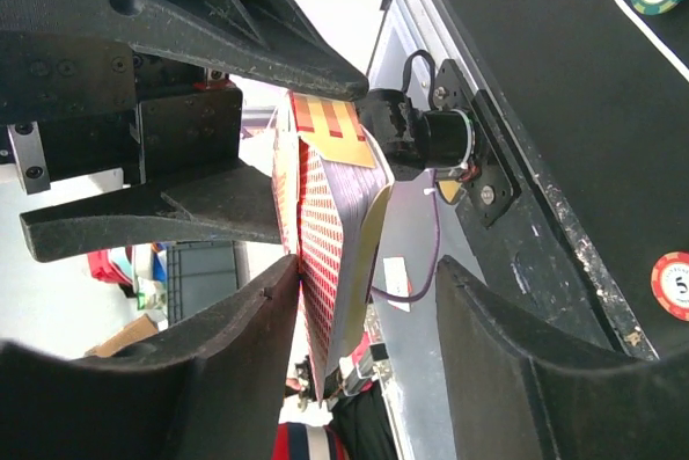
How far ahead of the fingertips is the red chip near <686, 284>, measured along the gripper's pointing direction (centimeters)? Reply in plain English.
The gripper's remaining advance to be level with the red chip near <686, 284> is 5.6cm.
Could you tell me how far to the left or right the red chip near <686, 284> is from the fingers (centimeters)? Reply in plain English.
The lateral offset of the red chip near <686, 284> from the gripper fingertips is 19.1cm right.
